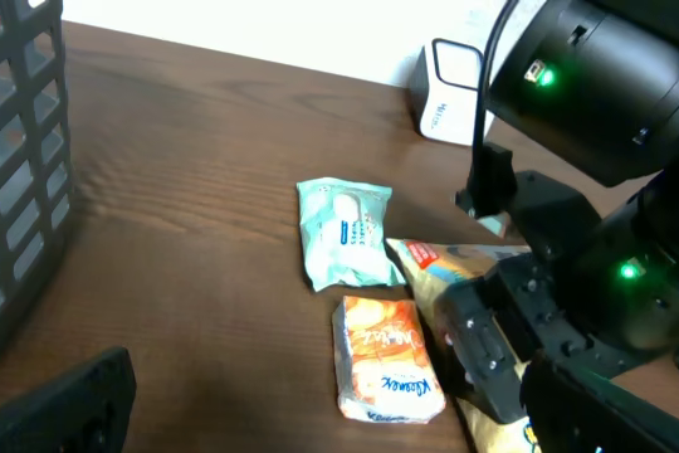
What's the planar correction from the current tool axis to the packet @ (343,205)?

right 1.4 cm; down 5.3 cm

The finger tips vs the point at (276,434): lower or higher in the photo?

higher

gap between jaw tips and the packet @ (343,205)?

approx. 22.9 cm

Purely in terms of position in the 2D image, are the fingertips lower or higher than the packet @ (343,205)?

lower

